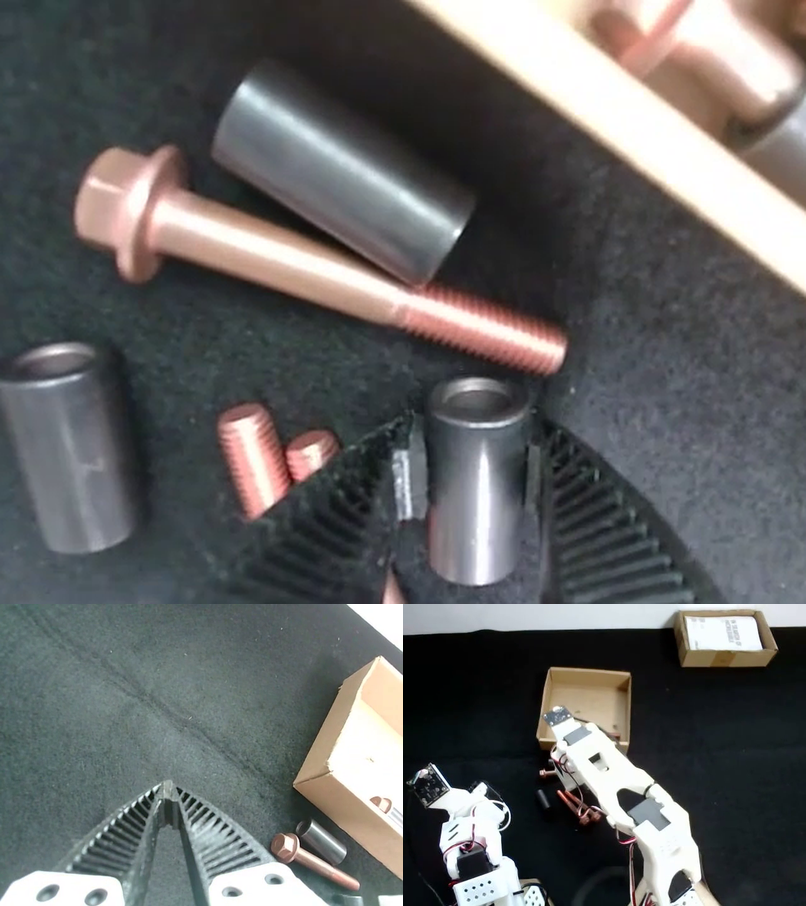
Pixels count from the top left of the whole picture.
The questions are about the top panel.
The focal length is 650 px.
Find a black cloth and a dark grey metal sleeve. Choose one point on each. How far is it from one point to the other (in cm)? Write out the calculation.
Black cloth: pixel (718, 431), depth ≈ 12.8 cm
Dark grey metal sleeve: pixel (477, 488), depth ≈ 11.2 cm
Offset in the image plane ≈ 4.9 cm
Depth offset = 12.8 - 11.2 = 1.6 cm
Distance = √(offset in the image plane² + depth offset²) = √(4.9² + 1.6²) = 5.2 cm
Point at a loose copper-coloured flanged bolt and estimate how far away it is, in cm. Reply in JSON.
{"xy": [316, 267], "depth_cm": 11.0}
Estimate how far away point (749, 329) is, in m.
0.12
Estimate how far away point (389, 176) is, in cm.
10.0
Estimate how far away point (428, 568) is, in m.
0.14
